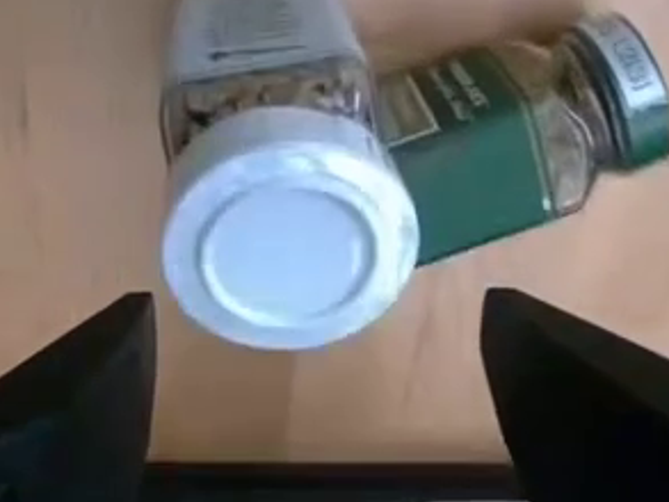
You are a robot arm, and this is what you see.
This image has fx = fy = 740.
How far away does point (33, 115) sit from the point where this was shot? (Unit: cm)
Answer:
Its depth is about 22.1 cm.
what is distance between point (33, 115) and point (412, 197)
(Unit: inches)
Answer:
roughly 4.7 in
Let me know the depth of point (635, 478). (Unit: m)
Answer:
Maybe 0.078 m.
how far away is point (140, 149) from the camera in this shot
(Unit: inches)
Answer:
It's about 9.2 in away.
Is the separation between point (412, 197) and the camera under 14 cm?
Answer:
no
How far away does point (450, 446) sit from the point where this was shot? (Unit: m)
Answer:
Estimated at 0.336 m.
